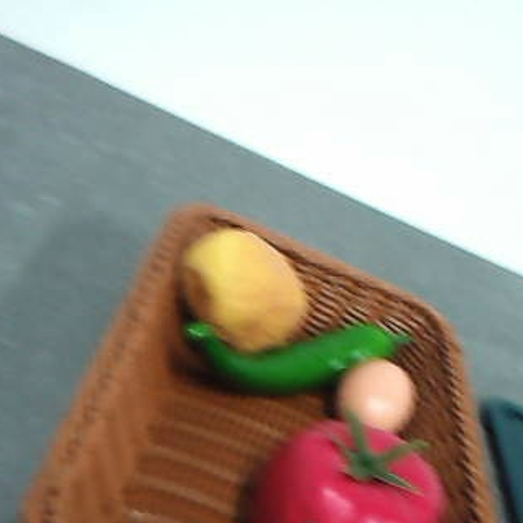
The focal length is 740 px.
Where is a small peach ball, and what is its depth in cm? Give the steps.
Location: (377, 395)
Opposite edges: (340, 381), (415, 406)
Span in the image = sqrt((415 - 340)^2 + (406 - 381)^2) = 79 px
Physical span ≈ 4.6 cm
Depth = focal length * physical span / span in the image = 740 * 4.6 / 79 = 43.1 cm
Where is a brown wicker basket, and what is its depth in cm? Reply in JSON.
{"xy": [107, 500], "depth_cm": 31.5}
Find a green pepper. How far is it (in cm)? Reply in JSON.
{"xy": [295, 357], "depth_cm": 42.5}
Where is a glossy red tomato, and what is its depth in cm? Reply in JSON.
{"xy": [346, 497], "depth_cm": 29.6}
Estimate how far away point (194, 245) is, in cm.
38.7
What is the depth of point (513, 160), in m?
0.739
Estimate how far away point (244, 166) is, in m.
0.694
